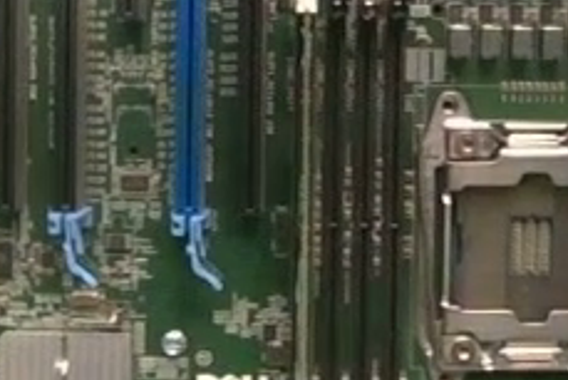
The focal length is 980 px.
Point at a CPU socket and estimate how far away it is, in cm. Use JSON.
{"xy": [529, 242], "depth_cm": 33.8}
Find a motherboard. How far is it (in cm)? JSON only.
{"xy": [254, 113], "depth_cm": 33.3}
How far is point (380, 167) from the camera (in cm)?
33.8
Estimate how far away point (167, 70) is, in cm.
34.1
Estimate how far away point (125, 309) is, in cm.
34.0
